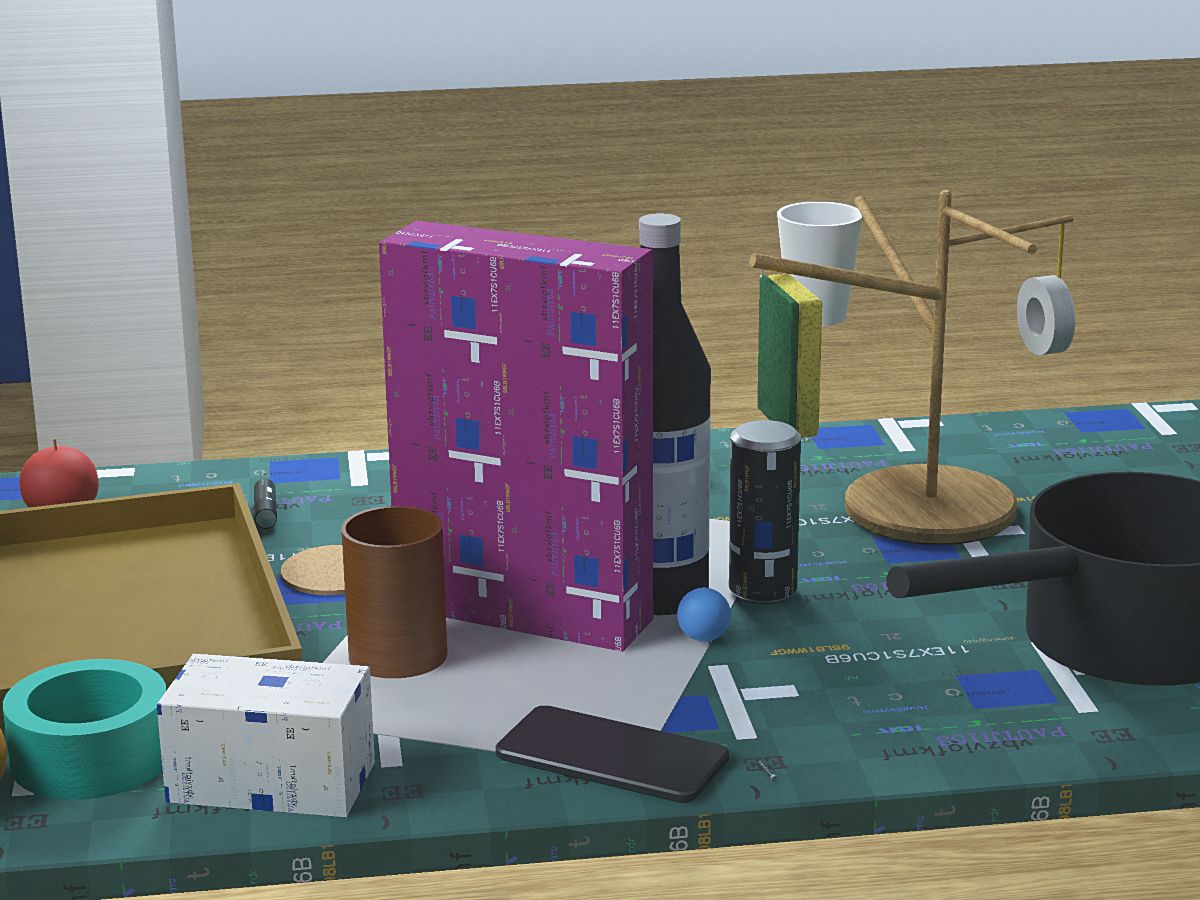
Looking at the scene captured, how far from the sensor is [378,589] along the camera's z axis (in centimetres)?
165.1

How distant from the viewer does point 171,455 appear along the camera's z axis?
3498mm

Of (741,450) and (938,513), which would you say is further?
(938,513)

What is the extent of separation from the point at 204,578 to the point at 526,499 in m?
0.295

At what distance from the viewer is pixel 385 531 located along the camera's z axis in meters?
1.707

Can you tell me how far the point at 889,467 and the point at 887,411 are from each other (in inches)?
78.69

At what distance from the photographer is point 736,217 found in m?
5.054

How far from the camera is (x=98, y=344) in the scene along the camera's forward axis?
3417 millimetres

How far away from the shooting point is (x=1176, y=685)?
65.27 inches

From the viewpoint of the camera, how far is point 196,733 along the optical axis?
4.909ft

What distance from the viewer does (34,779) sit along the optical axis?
152.9 centimetres

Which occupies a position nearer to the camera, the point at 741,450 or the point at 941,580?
the point at 941,580

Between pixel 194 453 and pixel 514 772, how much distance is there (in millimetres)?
2084

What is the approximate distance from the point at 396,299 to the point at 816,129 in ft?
13.704

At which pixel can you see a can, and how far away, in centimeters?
(764,511), 174.9 centimeters

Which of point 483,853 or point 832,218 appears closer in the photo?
point 483,853

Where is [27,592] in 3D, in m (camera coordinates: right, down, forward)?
(-0.445, 0.111, 1.807)

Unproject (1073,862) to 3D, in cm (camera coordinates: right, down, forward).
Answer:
(54.3, 47.3, 266.6)
